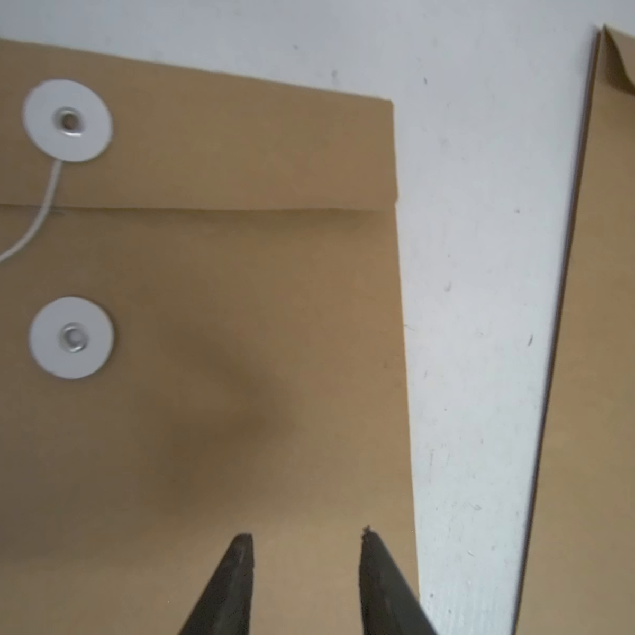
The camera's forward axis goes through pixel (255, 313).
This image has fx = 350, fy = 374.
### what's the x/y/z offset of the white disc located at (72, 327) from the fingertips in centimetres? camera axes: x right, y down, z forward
(-7.2, -5.5, 2.2)

